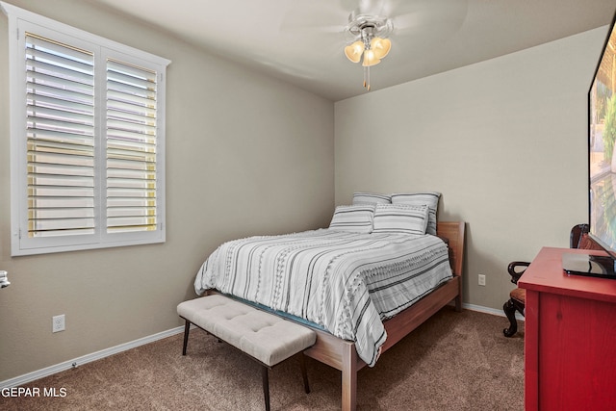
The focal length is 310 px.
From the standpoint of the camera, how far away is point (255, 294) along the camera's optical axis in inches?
86.8

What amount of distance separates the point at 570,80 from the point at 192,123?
3.36 m

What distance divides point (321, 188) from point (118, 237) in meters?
2.53

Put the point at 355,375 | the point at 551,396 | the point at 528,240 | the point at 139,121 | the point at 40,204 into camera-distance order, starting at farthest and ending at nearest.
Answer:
the point at 528,240 > the point at 139,121 > the point at 40,204 > the point at 355,375 > the point at 551,396

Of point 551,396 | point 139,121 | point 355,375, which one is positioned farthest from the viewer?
point 139,121

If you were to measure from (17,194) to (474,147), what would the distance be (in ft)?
12.5

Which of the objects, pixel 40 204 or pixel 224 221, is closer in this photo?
pixel 40 204

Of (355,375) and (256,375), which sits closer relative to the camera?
(355,375)

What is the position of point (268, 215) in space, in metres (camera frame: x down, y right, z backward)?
(0.11, -0.45, -3.48)

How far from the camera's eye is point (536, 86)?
9.44ft

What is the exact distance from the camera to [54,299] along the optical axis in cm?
207

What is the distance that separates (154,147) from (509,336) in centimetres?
332

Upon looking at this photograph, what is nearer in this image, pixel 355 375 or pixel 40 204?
pixel 355 375

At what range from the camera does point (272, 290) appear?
2104mm

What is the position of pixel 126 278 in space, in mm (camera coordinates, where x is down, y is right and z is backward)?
(568, -1408, -2400)

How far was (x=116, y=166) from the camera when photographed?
7.61 ft

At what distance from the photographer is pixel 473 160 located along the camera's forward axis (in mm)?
3256

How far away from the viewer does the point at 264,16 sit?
7.72 ft

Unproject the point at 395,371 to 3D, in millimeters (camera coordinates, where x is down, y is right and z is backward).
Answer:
(1112, 585, -2078)

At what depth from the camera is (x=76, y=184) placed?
83.6 inches

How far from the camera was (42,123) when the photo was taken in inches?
78.5

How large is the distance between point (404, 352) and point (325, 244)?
1.00m

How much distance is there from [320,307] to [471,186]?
2.34 meters
